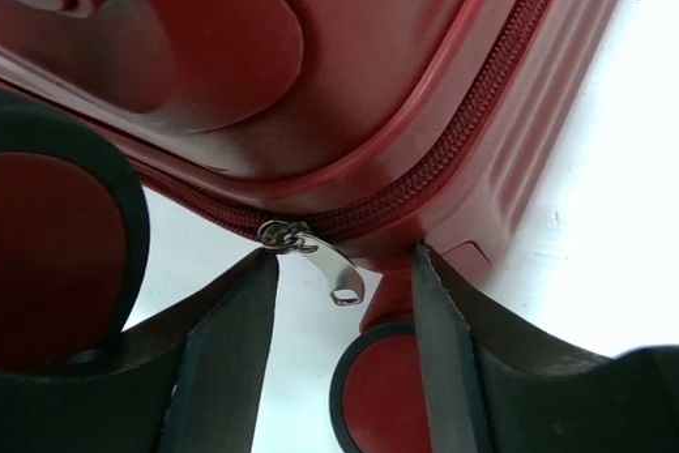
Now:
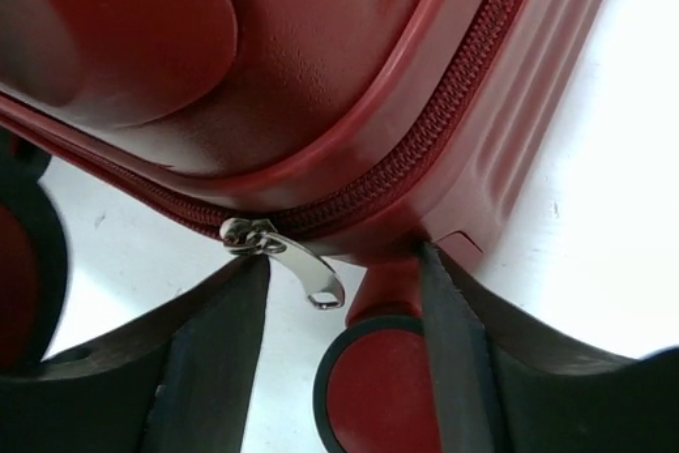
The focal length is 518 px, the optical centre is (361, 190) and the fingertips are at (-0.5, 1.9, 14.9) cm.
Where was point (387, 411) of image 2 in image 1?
[400, 412]
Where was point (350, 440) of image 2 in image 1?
[365, 439]
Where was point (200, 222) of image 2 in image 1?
[239, 224]
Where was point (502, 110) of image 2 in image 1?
[514, 127]
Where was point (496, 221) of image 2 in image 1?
[504, 233]
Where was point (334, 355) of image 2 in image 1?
[350, 358]
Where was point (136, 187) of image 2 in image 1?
[178, 192]
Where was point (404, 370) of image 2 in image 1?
[415, 373]
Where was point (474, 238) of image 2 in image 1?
[484, 248]
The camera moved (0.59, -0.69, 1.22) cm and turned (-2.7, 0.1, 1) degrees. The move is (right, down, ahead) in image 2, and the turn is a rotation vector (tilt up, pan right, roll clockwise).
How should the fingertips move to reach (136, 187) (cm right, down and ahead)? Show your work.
Match in image 1: (178, 192)
Lens distortion: small
With the camera's turn undone = (178, 192) rotated by (2.7, -0.1, -1) degrees = (177, 171)
Parallax in x = 177 - 136 = 41 px
Pixels from centre = 177 - 361 = -184 px
Depth = (focal length × move right - pixels from centre × move ahead) / parallax = (518 × 0.59 - (-184) × 1.22) / 41 = (305.62 - (-224.48)) / 41 = 530.1 / 41 = 12.9 cm
Right of the camera = (x - centre x) × depth / focal length = (136 - 361) × 12.9 / 518 = -5.6 cm
Down from the camera = (y - centre y) × depth / focal length = (187 - 190) × 12.9 / 518 = -0.1 cm
Offset = (right, down, depth) - fingertips = (-5.6, -0.1, 12.9) - (-0.5, 1.9, 14.9) = (-5.1, -2.0, -2.0) cm
Between the fingers? no
